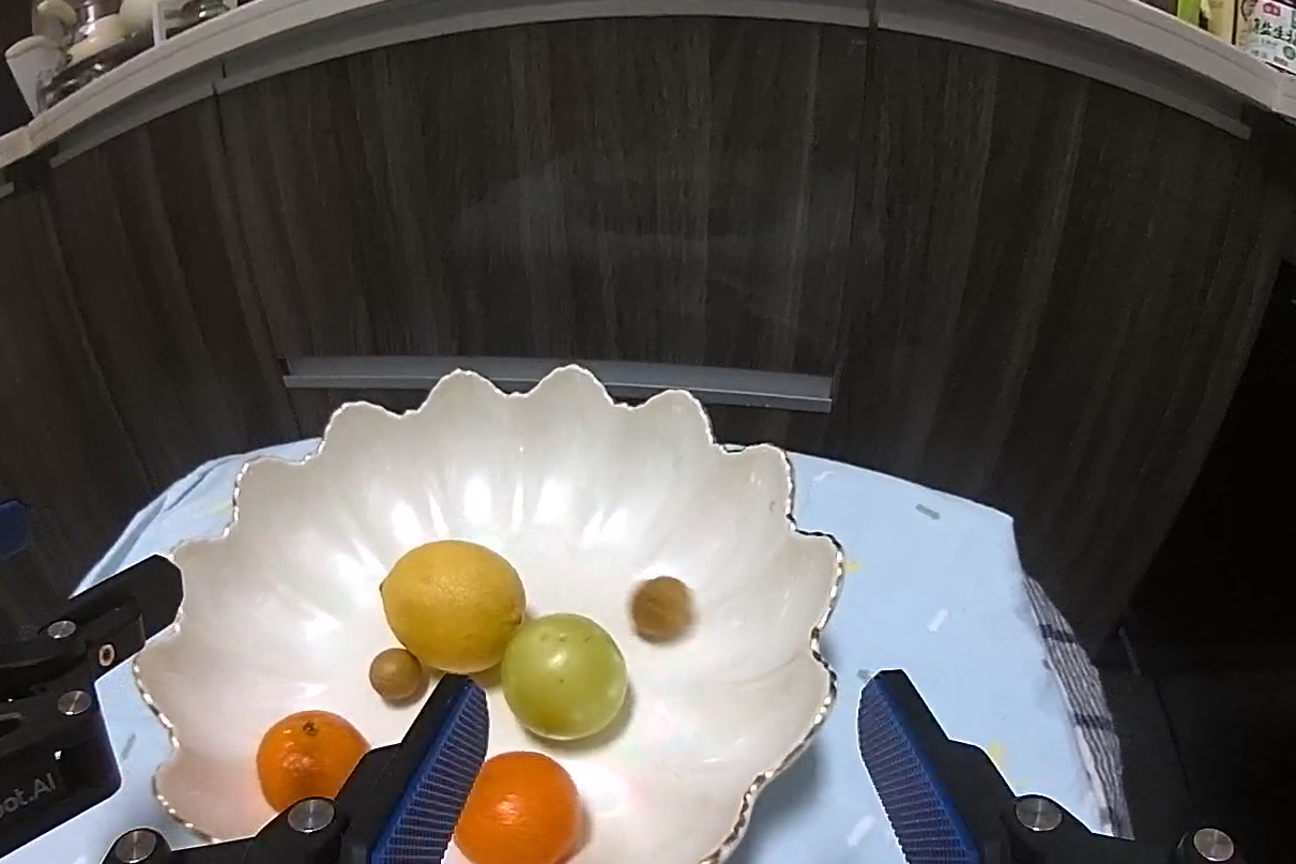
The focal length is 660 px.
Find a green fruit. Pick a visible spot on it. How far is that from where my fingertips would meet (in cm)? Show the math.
Where the fingertips would meet: at (676, 687), depth: about 12.9 cm
Green fruit: at (564, 669), depth: about 23.1 cm
Ahead = object depth - fingertip depth = 23.1 - 12.9 = 10.2 cm
Right of the fingertips: about -3.9 cm
Down from the fingertips: about 2.2 cm
Distance = sqrt(ahead^2 + right^2 + down^2) = sqrt(10.2^2 + (-3.9)^2 + 2.2^2) = 11.1 cm
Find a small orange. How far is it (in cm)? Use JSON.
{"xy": [522, 819], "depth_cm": 18.9}
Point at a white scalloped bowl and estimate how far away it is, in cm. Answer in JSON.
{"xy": [599, 496], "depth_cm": 33.7}
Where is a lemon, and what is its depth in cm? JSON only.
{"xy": [451, 597], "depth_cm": 24.6}
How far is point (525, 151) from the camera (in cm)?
47.2
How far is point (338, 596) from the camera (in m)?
0.300
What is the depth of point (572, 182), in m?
0.488
